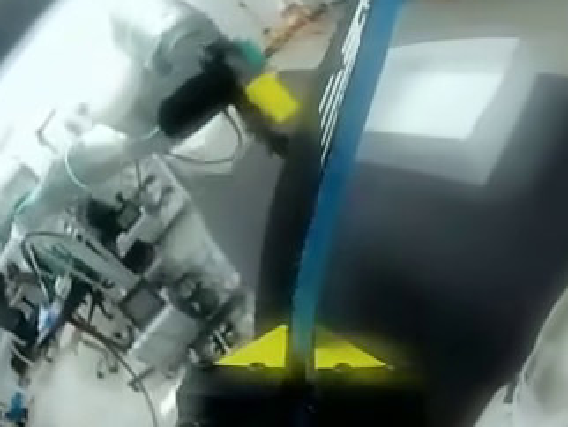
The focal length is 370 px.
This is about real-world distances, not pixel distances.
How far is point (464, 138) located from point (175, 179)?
1378mm

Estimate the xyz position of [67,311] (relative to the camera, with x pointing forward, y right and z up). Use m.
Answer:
(1.831, -1.240, -0.572)

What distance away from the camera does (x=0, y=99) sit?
10.336 ft

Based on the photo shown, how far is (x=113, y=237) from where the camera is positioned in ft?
11.823

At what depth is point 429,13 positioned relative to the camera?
2.757 metres

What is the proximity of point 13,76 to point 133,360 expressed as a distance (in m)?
3.277

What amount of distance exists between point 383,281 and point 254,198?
534 mm

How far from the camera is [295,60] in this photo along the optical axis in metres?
4.097

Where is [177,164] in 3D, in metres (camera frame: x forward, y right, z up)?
(1.476, -0.438, 0.194)

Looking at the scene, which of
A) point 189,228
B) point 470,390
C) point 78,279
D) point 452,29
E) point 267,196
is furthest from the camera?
point 189,228

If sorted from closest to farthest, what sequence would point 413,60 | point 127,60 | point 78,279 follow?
point 127,60
point 413,60
point 78,279

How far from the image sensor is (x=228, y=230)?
40.19 inches

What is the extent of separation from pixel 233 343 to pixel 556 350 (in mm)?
1747

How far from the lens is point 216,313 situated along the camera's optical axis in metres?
2.013

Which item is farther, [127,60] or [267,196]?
[267,196]

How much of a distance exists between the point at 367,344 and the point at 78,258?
197.3cm

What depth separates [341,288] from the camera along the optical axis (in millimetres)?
625

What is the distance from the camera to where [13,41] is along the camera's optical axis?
9.888ft

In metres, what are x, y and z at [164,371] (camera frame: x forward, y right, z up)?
(2.019, -0.719, -0.949)

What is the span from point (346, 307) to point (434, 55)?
0.530 metres

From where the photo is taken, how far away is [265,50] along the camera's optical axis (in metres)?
4.574

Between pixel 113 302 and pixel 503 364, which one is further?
pixel 113 302

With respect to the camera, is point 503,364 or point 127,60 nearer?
point 503,364
